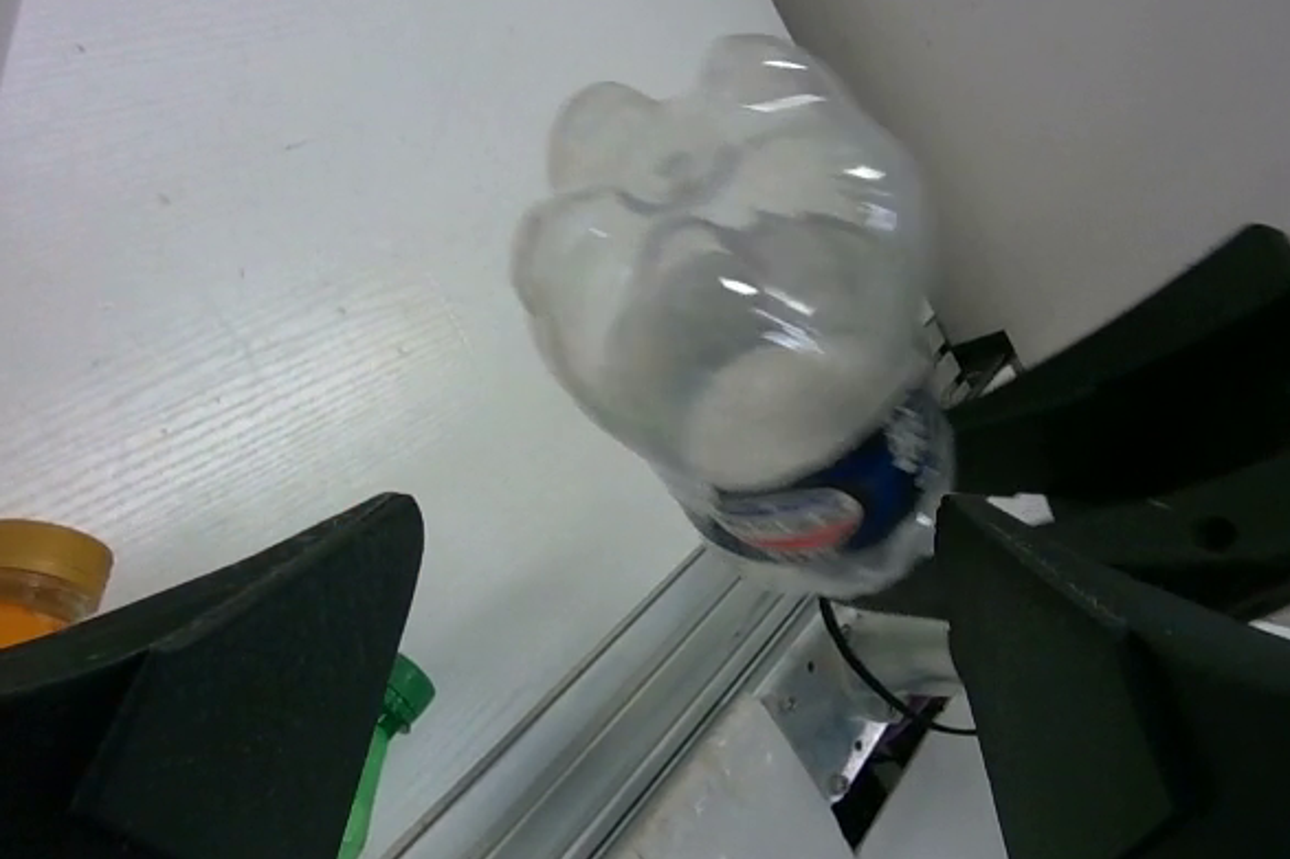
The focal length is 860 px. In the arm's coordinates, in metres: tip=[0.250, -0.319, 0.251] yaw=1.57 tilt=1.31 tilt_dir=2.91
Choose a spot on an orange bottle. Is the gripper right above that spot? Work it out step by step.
Orange bottle: pixel (56, 570)
Where the gripper would land: (275, 625)
Gap right in the picture ≈ -0.075 m
Gap up in the picture ≈ 0.009 m
Picture right, in the arm's axes = (cos(yaw), sin(yaw)) = (cos(1.57), sin(1.57)) = (0.001, 1.000)
Picture up, in the arm's axes = (-sin(yaw), cos(yaw)) = (-1.000, 0.001)
Move = gap right · picture right + gap up · picture up = -0.075 · (0.001, 1.000) + 0.009 · (-1.000, 0.001) = (-0.009, -0.075) m
Goal = tip + move = (0.250, -0.319) + (-0.009, -0.075) = (0.241, -0.394) m
Length of the move = √((-0.009)² + (-0.075)²) = 0.076 m
Lined up (within 0.02 m)? 0.076 ≥ 0.02, so no
